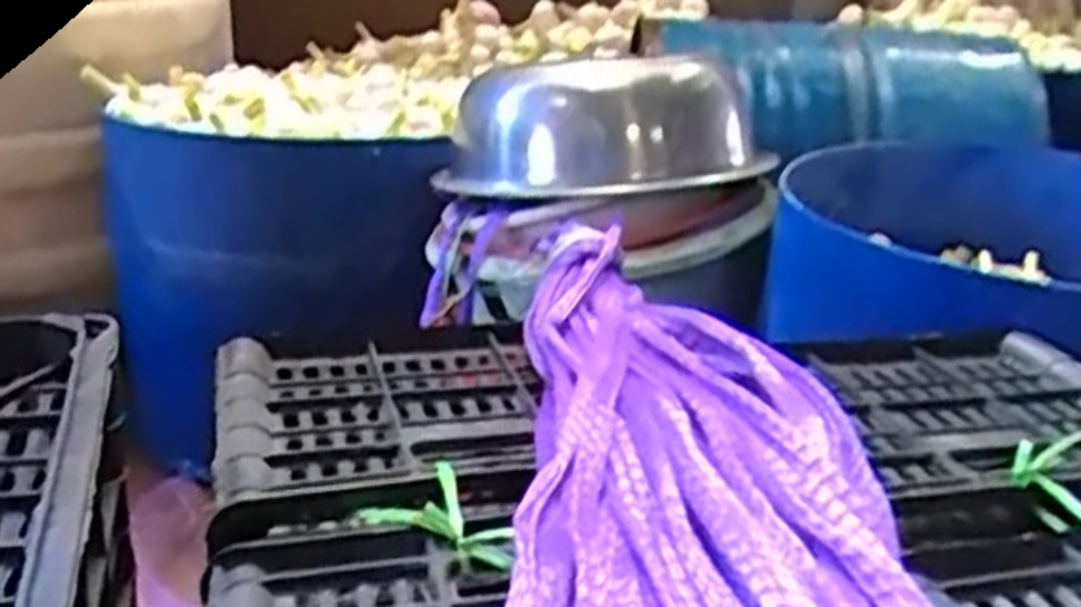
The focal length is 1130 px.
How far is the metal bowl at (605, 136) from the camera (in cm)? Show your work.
Edge pixels: (432, 178), (778, 163)
Physical span ≈ 38.0 cm
Apparent span = sqrt((778 - 432)^2 + (178 - 163)^2) = 346 px
Depth = focal length * physical span / apparent span = 1130 * 38.0 / 346 = 124.1 cm
